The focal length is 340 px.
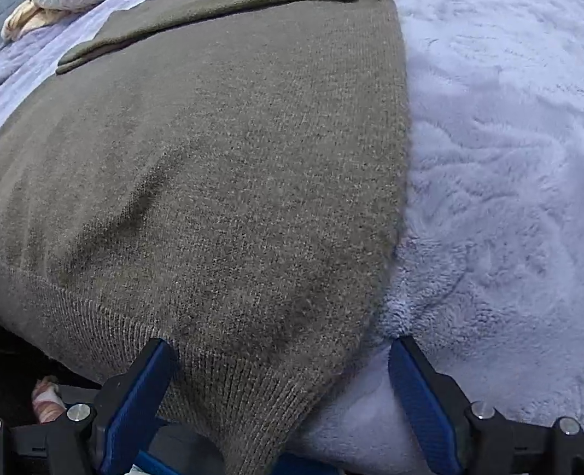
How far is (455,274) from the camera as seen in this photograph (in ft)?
0.290

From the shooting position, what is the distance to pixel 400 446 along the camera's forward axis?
0.082 metres

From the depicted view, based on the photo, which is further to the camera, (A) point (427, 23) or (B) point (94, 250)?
(A) point (427, 23)

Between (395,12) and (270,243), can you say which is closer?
(270,243)

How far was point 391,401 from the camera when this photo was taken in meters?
0.088

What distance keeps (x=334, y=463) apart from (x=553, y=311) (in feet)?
0.277

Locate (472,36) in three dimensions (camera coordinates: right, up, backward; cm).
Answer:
(9.2, 10.2, -13.0)

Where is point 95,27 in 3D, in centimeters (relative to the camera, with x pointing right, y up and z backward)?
(-33.9, 38.0, -43.3)

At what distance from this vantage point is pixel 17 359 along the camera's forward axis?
0.249m

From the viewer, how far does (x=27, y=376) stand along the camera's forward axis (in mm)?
247

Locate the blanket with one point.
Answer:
[559,144]

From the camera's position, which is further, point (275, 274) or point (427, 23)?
point (427, 23)

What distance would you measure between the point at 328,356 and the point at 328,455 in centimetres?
3.8

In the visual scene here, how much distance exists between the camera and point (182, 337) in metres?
0.101

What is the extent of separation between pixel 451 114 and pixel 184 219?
10.4cm

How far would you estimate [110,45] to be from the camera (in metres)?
0.270

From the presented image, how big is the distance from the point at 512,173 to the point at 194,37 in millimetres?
222

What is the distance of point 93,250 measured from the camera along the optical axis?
4.83 inches
